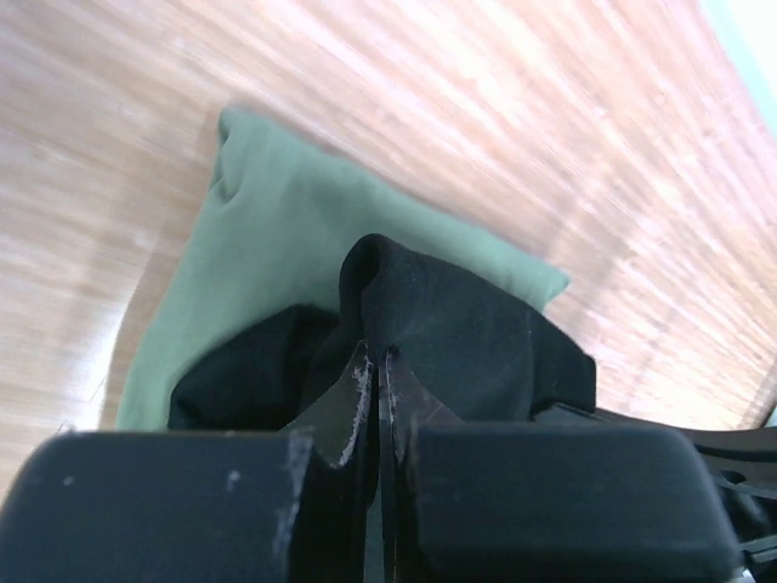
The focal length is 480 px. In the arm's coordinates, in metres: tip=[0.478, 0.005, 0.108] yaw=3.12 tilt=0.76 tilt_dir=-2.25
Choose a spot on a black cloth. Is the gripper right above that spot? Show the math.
Black cloth: pixel (476, 345)
Where the gripper would land: (306, 300)
Gap right in the image: about 0.066 m
Gap up in the image: about -0.023 m
Image right, in the arm's axes = (cos(yaw), sin(yaw)) = (cos(3.12), sin(3.12)) = (-1.000, 0.022)
Image up, in the arm's axes = (-sin(yaw), cos(yaw)) = (-0.022, -1.000)
Move = gap right * image right + gap up * image up = 0.066 * (-1.000, 0.022) + (-0.023) * (-0.022, -1.000) = (-0.065, 0.024) m
Target = tip + move = (0.478, 0.005) + (-0.065, 0.024) = (0.413, 0.029) m
Length of the move = sqrt((-0.065)^2 + 0.024^2) = 0.069 m
Lined up (within 0.02 m)? 0.069 >= 0.02, so no
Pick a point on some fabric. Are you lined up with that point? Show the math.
Fabric: pixel (287, 207)
Where the gripper would land: (306, 300)
Gap right in the image: about -0.005 m
Gap up in the image: about 0.039 m
Image right, in the arm's axes = (cos(yaw), sin(yaw)) = (cos(3.12), sin(3.12)) = (-1.000, 0.022)
Image up, in the arm's axes = (-sin(yaw), cos(yaw)) = (-0.022, -1.000)
Move = gap right * image right + gap up * image up = -0.005 * (-1.000, 0.022) + 0.039 * (-0.022, -1.000) = (0.004, -0.039) m
Target = tip + move = (0.478, 0.005) + (0.004, -0.039) = (0.482, -0.034) m
Length of the move = sqrt(0.004^2 + (-0.039)^2) = 0.039 m
Lined up (within 0.02 m)? 0.039 >= 0.02, so no
